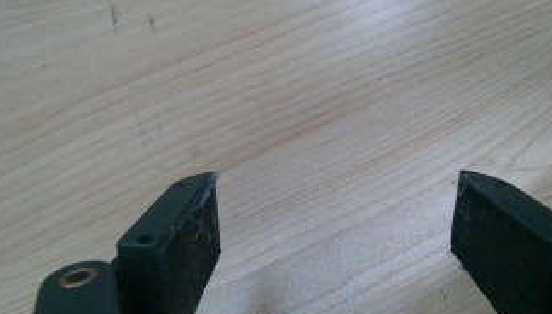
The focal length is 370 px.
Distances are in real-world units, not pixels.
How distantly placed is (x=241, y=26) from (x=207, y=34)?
20mm

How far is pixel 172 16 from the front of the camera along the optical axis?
0.227m

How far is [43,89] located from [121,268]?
175 mm

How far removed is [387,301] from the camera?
127mm

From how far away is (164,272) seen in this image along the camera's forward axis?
7.1 cm

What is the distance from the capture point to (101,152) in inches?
7.06

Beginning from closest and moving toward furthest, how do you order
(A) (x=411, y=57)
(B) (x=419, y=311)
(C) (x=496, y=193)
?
(C) (x=496, y=193) < (B) (x=419, y=311) < (A) (x=411, y=57)

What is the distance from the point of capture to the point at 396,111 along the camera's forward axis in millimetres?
170

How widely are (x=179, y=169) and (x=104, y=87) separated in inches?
2.79

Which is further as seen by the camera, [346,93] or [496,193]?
[346,93]

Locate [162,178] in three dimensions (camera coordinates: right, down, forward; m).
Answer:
(-0.050, 0.010, 0.167)

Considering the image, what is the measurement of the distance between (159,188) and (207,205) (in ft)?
0.253

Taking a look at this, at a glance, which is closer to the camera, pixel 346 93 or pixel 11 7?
pixel 346 93

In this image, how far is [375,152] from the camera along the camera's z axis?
160 millimetres

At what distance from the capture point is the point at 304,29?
0.207 meters

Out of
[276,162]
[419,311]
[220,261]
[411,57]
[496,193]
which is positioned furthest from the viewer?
[411,57]

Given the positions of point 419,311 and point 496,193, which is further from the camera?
point 419,311

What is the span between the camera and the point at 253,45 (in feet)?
0.674

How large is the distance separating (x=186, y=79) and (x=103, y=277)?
145 mm

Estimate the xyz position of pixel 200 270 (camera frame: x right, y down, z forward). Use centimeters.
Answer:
(-1.8, 2.8, 9.0)

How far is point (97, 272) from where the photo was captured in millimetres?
70

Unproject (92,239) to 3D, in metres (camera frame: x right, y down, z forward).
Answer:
(-0.075, 0.034, 0.155)
